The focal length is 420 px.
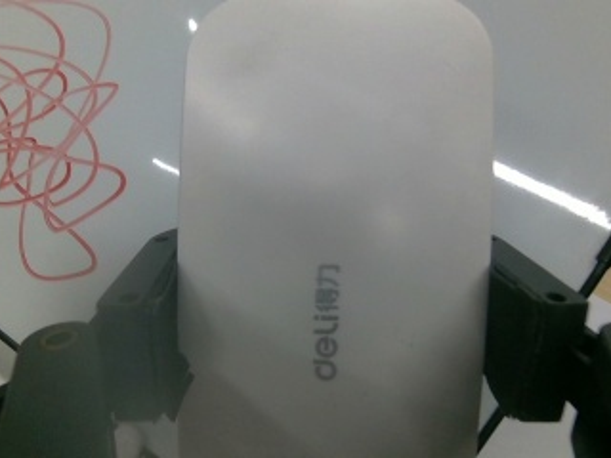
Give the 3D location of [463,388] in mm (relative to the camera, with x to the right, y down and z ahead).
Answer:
(30, 31, 81)

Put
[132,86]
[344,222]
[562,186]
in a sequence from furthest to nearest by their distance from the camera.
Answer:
[132,86]
[562,186]
[344,222]

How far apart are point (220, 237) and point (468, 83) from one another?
55mm

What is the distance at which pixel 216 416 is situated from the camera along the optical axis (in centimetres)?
8.0

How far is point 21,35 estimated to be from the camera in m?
0.16

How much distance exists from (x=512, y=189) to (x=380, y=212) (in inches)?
2.88

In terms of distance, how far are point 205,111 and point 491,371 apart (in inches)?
2.90

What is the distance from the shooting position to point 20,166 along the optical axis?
0.511ft

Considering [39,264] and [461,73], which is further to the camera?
[39,264]

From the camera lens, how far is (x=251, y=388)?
0.260 feet

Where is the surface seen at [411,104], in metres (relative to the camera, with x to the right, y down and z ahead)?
(0.020, -0.023, 0.078)

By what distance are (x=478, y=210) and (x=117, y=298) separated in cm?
6.7

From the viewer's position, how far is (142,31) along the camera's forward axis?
150 millimetres

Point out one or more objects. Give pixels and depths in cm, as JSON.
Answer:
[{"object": "white eraser", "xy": [335, 239], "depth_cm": 7.7}, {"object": "red scribble", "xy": [2, 144], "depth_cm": 15.7}]

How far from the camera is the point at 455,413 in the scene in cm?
8.1

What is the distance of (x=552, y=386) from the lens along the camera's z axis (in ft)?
0.23

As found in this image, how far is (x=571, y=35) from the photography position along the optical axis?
0.13 m

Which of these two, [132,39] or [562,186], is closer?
[562,186]
